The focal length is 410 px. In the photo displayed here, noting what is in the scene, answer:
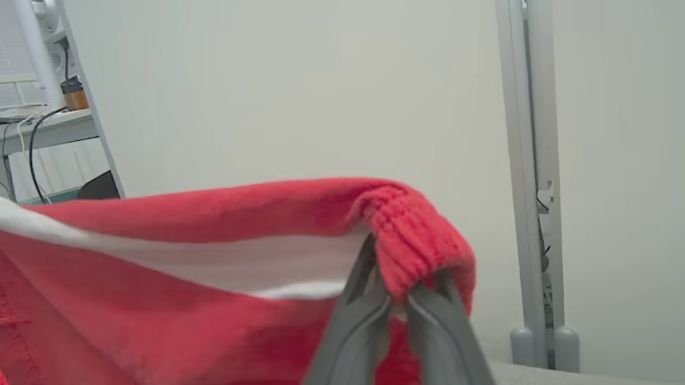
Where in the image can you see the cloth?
[196, 336]

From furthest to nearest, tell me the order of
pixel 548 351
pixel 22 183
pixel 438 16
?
pixel 22 183, pixel 548 351, pixel 438 16

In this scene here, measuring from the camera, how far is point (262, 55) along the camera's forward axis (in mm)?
799

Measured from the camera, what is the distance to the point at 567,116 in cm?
56.2

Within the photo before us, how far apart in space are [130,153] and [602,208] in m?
1.048

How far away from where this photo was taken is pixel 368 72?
69.7 centimetres

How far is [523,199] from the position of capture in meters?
0.622

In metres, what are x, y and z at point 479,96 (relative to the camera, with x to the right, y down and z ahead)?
(0.210, -0.149, 0.613)

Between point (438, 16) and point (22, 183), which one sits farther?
point (22, 183)

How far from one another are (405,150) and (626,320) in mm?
452

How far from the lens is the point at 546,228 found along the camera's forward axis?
61.9 cm

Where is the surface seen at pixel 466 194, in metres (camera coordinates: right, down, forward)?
(0.206, 0.004, 0.665)

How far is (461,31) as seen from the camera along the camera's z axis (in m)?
0.604

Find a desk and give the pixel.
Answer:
(25,129)

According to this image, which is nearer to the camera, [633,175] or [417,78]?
[633,175]

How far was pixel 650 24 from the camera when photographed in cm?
48.0

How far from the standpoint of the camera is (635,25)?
0.489 m

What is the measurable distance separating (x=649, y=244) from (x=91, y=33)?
1227 millimetres

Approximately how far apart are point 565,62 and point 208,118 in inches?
27.60
